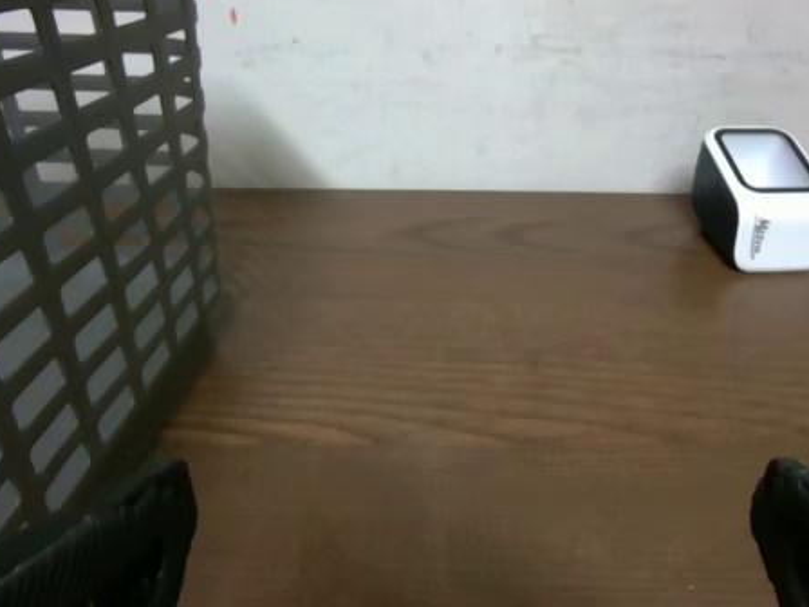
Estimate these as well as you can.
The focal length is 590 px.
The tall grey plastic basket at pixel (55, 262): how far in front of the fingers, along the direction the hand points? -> 12.7 cm
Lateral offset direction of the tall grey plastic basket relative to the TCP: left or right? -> left
